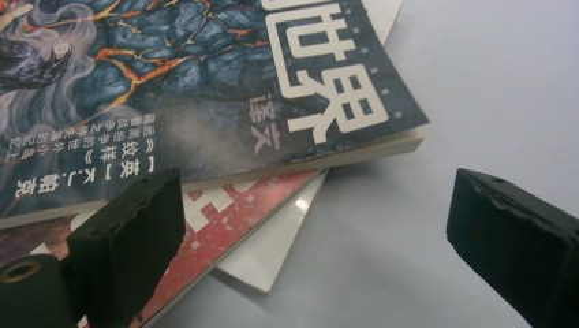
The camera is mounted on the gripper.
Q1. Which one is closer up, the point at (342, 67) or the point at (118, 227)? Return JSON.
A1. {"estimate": "point at (118, 227)"}

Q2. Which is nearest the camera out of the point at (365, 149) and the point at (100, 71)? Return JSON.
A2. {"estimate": "point at (365, 149)"}

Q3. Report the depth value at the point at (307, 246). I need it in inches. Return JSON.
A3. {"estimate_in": 5.4}

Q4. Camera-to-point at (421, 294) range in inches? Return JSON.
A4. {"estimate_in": 5.0}

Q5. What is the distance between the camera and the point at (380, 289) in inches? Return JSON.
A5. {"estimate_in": 5.1}

